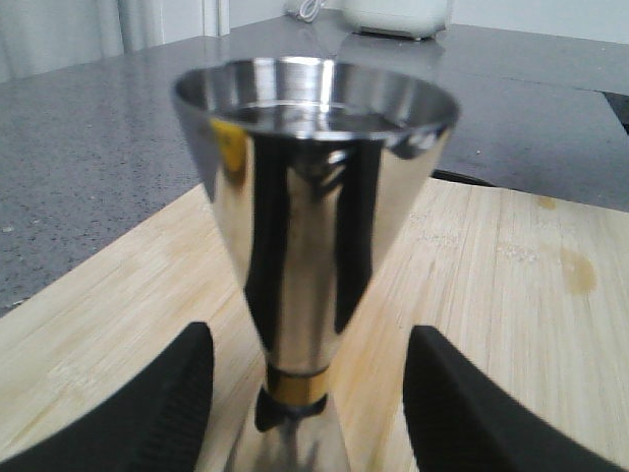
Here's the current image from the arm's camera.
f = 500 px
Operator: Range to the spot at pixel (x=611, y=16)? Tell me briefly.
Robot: Maybe 1.104 m.
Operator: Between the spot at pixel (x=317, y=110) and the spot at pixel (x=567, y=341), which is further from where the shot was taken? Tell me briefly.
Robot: The farther one is the spot at pixel (x=567, y=341).
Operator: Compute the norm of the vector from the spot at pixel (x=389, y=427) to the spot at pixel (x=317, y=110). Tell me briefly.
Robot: Around 0.109 m, point to point.
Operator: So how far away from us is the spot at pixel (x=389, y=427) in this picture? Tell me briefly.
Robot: I'd say 0.164 m.
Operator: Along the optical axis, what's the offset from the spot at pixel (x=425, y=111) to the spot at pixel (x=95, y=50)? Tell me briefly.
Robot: About 0.543 m further away.
